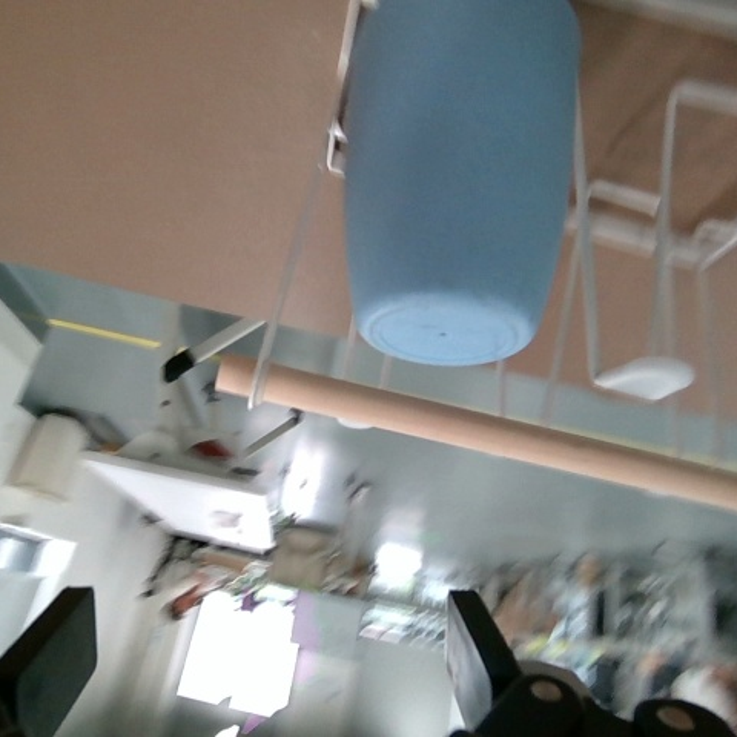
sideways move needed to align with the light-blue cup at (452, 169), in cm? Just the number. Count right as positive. 4.8
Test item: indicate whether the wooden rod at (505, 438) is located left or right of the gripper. right
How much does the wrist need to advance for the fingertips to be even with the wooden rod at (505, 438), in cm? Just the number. 5.2
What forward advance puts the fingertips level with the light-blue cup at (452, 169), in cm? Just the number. 0.6
